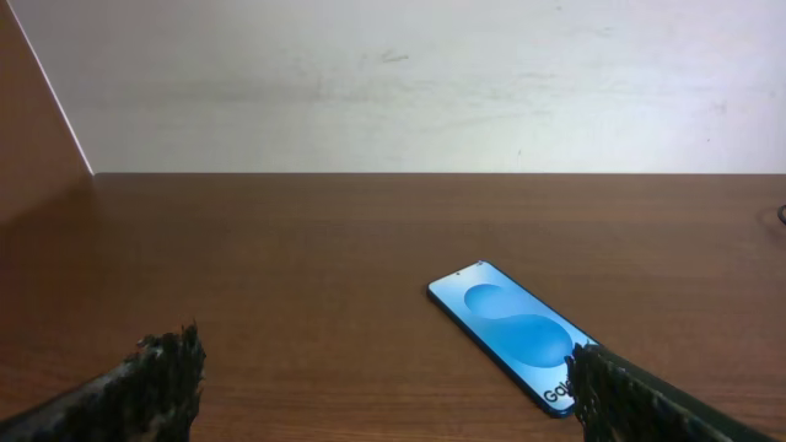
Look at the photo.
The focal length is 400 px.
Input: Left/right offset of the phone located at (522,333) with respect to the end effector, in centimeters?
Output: Close to 10.5 cm to the right.
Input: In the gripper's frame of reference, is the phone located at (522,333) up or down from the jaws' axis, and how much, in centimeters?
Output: Shift 15.3 cm down.
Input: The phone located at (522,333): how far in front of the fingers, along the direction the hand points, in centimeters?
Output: Close to 18.2 cm.
